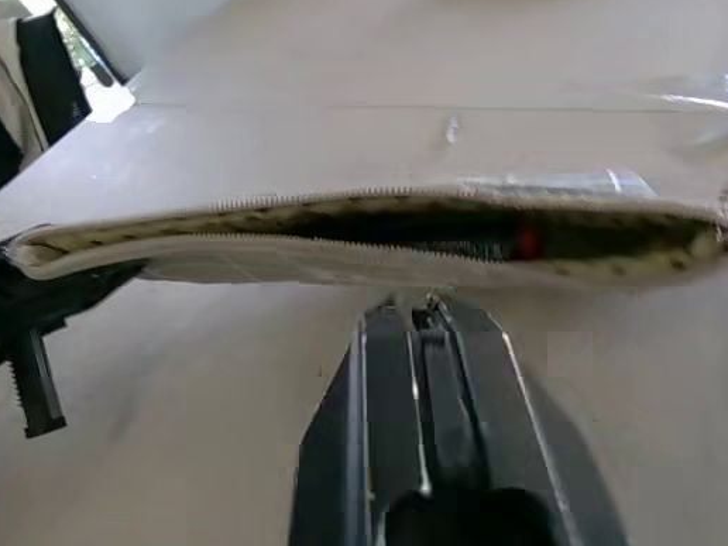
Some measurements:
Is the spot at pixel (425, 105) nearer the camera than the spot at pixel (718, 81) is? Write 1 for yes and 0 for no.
0
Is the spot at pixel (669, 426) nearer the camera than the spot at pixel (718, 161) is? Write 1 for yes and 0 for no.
1
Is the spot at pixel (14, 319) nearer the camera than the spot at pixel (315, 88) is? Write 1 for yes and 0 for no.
1
